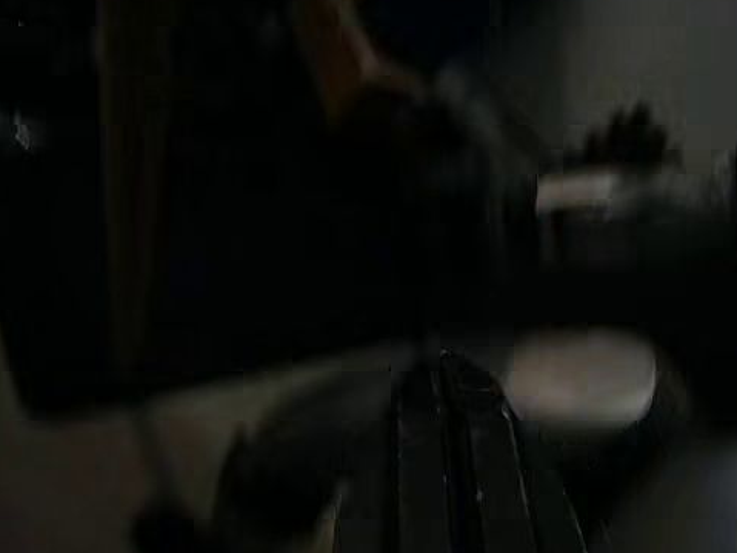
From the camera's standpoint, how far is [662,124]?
88.8 cm

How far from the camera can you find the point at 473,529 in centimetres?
6.6

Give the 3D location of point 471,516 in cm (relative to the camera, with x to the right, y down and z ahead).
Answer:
(1.2, 2.7, 6.8)

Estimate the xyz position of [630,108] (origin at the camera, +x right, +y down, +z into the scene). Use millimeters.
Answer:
(394, -252, 918)

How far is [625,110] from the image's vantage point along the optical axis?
0.923 metres

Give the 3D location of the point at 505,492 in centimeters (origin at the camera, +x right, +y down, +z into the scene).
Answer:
(1.6, 2.5, 7.0)

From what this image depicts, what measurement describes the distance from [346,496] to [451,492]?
0.047 feet

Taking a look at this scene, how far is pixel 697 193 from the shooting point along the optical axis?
328 mm

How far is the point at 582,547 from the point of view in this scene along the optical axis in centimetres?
6.7

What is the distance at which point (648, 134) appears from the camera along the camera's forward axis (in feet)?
2.920

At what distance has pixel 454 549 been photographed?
0.065 meters

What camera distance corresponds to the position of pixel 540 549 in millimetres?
65

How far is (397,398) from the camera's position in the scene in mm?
89
